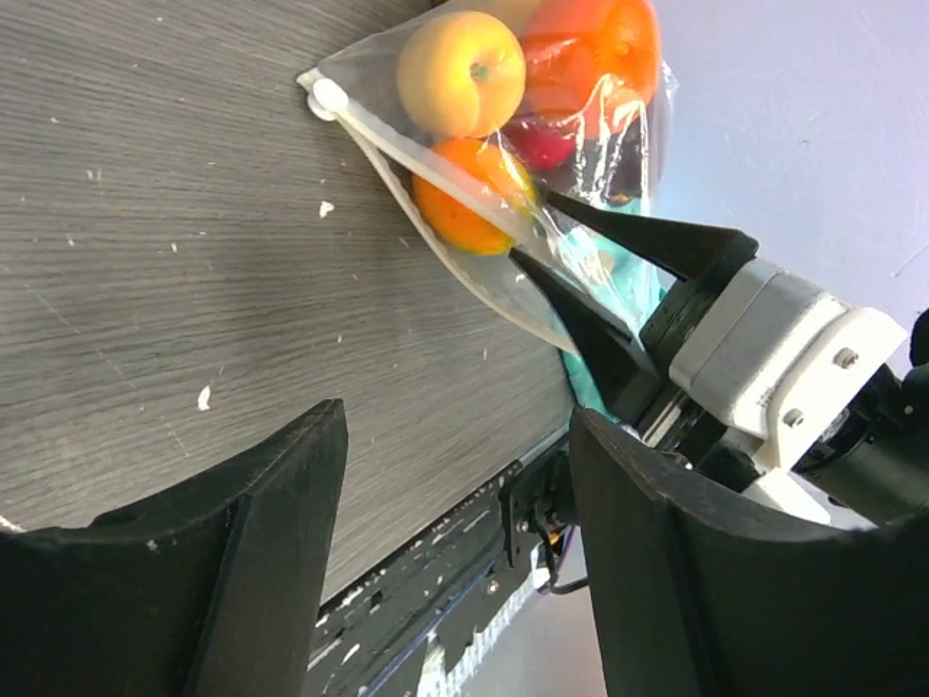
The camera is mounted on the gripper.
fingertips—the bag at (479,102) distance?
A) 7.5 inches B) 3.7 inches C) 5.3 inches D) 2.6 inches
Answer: A)
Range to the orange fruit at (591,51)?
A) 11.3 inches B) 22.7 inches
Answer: A)
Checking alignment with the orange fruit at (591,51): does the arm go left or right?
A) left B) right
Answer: B)
